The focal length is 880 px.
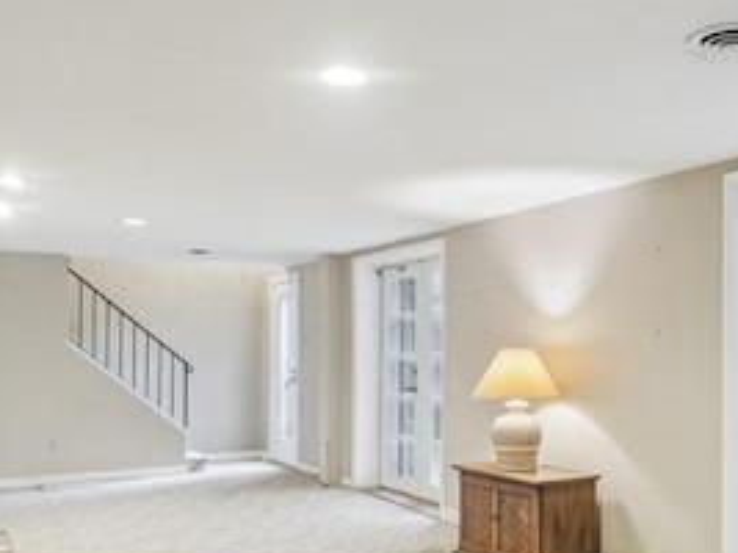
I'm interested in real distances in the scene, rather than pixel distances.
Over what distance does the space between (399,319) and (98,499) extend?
117 inches

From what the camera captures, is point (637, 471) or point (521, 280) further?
point (521, 280)

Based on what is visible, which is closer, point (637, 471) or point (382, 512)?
point (637, 471)

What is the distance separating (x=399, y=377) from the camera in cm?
792

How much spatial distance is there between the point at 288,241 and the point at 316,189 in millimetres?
2509

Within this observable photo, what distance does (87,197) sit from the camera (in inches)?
230

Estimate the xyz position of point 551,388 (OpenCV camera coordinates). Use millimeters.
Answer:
(1102, 673, 5156)

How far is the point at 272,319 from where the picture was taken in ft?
34.5

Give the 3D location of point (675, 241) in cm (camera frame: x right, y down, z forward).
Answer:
(161, -18, 447)

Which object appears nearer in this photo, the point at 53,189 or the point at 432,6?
the point at 432,6

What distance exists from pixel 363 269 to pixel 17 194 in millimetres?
3224

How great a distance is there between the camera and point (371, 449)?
320 inches

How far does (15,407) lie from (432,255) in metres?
4.29

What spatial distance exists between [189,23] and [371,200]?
296cm

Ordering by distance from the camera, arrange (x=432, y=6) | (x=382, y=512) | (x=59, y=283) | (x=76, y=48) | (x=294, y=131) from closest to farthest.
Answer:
(x=432, y=6), (x=76, y=48), (x=294, y=131), (x=382, y=512), (x=59, y=283)

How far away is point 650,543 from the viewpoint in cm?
453

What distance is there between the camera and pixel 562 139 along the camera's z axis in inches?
152

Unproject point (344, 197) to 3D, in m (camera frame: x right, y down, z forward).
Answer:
(-0.12, -0.47, 5.51)

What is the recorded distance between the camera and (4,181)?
5379 millimetres

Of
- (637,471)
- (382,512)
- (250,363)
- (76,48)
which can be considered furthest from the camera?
(250,363)

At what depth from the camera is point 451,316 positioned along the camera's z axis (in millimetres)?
6660

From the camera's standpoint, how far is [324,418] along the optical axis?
8.42m

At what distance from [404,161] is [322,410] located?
178 inches
